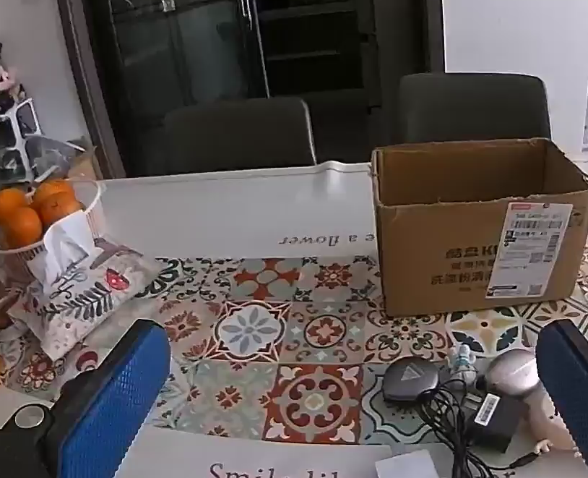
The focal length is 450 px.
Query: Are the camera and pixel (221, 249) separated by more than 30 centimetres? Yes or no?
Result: Yes
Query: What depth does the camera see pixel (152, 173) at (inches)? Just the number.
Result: 86.4
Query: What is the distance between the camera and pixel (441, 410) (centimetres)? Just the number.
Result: 38.4
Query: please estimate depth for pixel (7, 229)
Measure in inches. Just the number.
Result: 25.6
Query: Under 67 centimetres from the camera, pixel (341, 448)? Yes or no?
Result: Yes
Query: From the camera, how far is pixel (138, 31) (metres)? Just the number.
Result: 1.741
